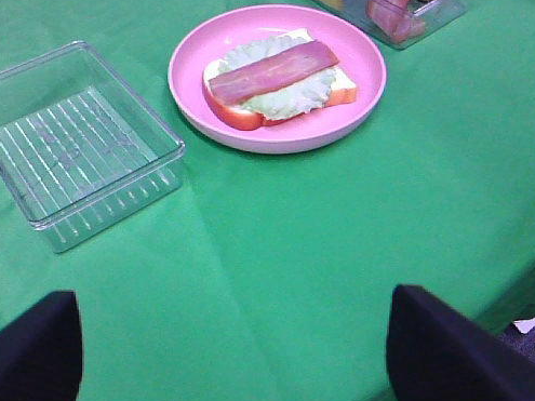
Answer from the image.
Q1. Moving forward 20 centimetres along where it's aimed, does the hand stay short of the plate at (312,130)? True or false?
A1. true

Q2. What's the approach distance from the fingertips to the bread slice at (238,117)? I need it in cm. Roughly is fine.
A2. 39

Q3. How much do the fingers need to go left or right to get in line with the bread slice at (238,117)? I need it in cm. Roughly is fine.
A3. right by 1

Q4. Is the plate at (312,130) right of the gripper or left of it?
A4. right

